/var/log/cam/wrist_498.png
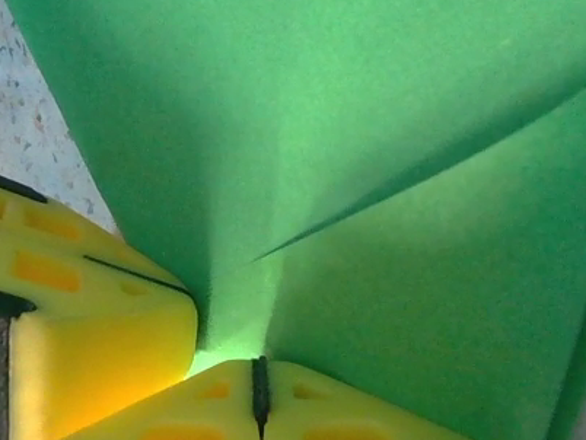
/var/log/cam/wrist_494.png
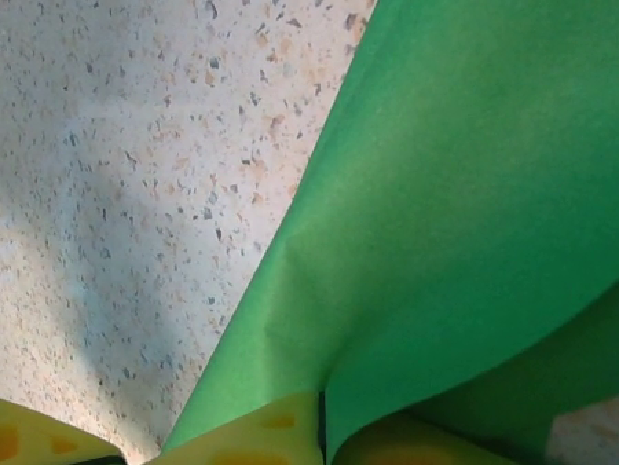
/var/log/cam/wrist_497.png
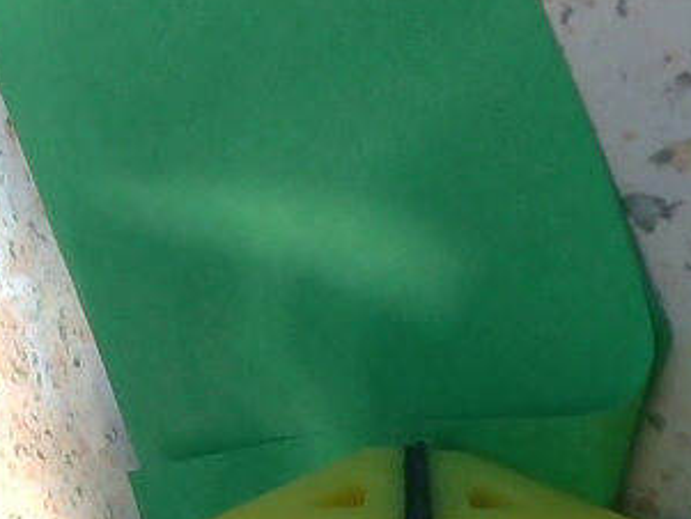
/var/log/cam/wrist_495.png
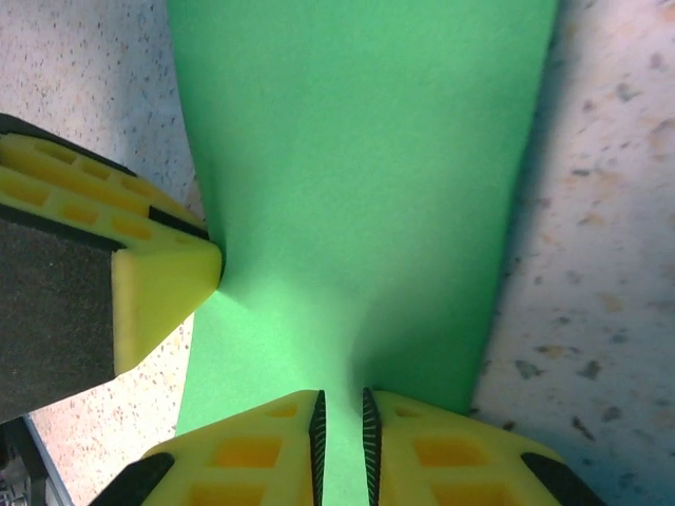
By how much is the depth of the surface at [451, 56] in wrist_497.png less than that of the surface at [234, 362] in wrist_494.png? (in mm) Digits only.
25
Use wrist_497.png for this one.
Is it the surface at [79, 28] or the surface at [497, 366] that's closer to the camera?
surface at [497, 366]
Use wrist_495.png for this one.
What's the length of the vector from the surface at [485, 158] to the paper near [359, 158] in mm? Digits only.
28
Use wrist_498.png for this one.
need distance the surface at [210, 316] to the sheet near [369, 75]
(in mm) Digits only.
52
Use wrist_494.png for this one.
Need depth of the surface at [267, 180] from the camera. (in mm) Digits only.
102
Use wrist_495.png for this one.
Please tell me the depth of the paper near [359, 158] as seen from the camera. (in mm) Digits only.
90
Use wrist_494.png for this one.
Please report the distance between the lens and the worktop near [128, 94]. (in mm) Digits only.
139
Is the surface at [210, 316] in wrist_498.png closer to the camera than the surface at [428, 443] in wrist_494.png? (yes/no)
no
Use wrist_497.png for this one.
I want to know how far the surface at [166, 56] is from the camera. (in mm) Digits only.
113
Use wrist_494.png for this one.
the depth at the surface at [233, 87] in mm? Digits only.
106
